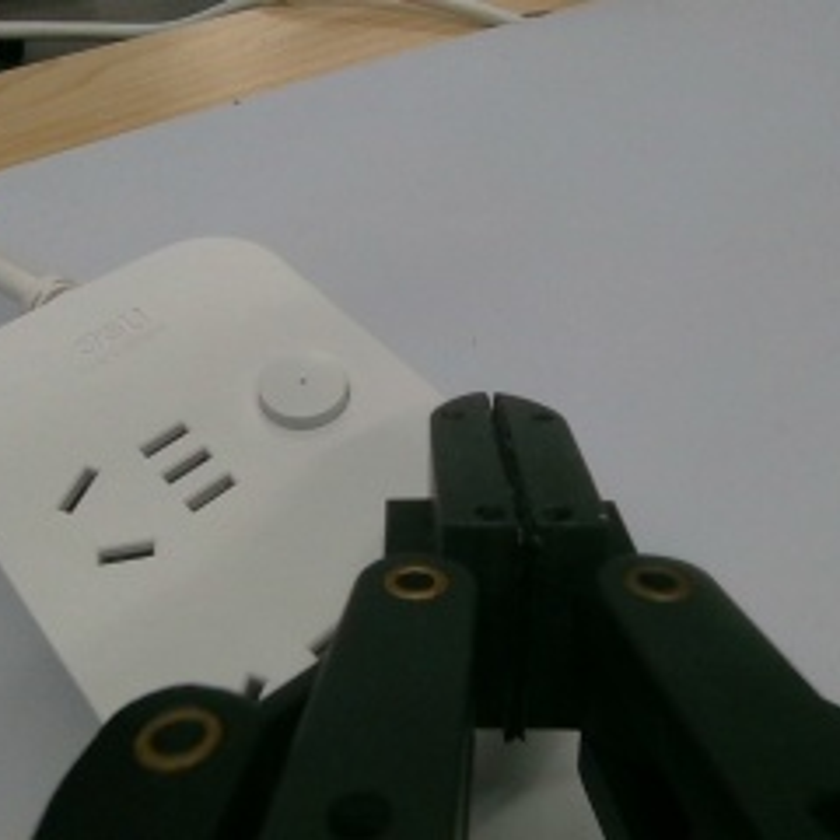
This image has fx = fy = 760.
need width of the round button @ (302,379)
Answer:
My estimate is 1.4 cm.
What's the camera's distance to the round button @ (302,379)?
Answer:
Depth: 12.1 cm.
